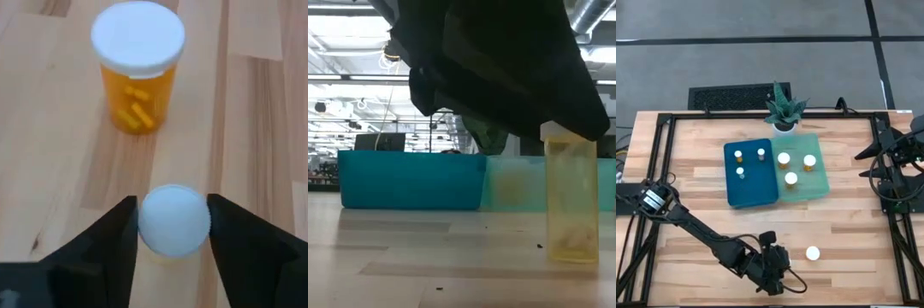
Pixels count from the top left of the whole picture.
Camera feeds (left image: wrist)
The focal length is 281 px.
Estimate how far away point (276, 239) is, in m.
0.068
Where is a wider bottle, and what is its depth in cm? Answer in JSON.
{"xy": [138, 64], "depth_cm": 12.7}
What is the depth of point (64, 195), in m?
0.169
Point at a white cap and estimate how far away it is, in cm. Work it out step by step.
Position in the image: (174, 220)
Endpoints: (174, 184), (174, 258)
Span in the image = 258 − 184 = 74 px
Real span ≈ 2.7 cm
Distance = focal length × real span ÷ span in the image = 281 × 2.7 ÷ 74 = 10.3 cm
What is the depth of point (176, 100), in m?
0.202
